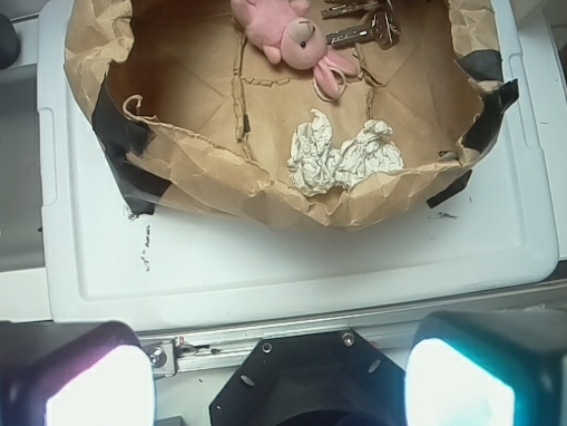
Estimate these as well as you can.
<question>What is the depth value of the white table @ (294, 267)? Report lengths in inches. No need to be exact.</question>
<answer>11 in.</answer>
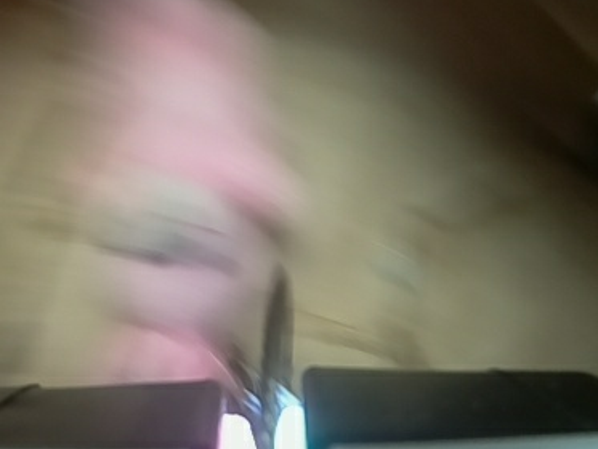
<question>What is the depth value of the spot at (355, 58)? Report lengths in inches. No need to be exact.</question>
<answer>7 in.</answer>
